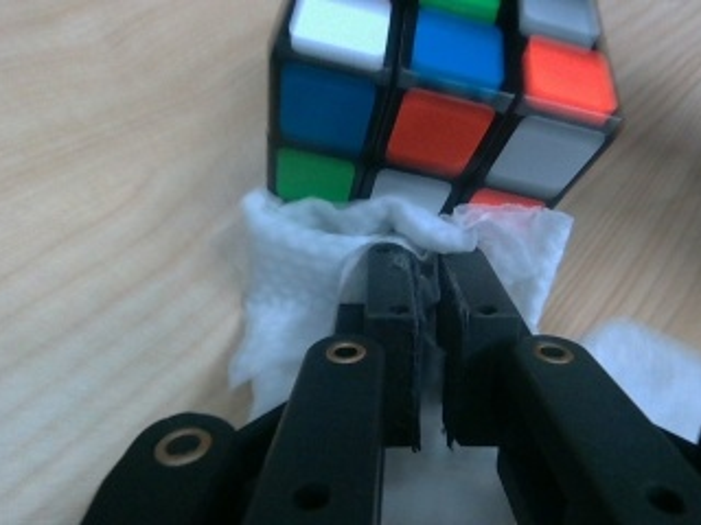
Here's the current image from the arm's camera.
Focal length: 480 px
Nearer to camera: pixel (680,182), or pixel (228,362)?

pixel (228,362)

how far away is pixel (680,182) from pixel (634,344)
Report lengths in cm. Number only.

6.9

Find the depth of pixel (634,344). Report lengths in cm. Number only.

11.8

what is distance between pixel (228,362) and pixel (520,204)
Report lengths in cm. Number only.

6.8

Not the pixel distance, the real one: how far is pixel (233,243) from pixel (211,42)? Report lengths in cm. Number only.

7.3

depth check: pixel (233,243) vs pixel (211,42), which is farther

pixel (211,42)

